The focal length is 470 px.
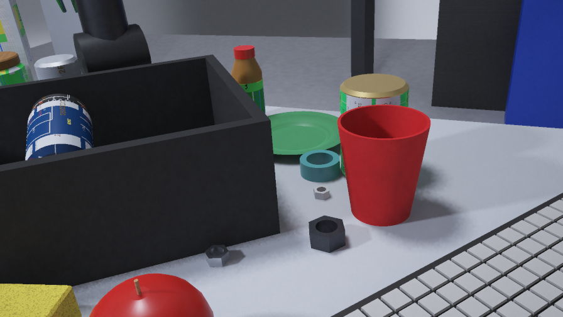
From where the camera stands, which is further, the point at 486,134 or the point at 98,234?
the point at 486,134

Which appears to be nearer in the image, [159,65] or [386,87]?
[386,87]

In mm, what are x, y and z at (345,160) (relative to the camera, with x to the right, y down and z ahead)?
(61, 2, 451)

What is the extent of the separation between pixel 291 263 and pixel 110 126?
1.089 feet

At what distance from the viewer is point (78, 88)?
0.585 m

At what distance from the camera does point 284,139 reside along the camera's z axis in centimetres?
65.1

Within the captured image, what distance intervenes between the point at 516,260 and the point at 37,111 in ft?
1.631

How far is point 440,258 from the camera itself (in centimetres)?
39.3

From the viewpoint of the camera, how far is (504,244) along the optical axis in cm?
39.9

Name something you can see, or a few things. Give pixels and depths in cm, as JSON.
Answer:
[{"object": "plate", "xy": [303, 132], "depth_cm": 67.0}, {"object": "nut", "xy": [321, 192], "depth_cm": 51.1}, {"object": "cup", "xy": [382, 160], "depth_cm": 42.0}]

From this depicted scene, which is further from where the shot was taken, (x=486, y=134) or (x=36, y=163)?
(x=486, y=134)

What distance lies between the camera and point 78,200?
385mm

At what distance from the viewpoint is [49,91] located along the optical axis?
1.889ft

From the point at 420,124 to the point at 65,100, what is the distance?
0.387 metres

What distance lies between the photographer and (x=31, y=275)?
0.399m

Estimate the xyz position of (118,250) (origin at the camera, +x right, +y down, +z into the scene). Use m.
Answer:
(-0.143, 0.080, 0.415)

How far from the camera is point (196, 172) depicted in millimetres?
409

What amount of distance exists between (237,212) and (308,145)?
216 millimetres
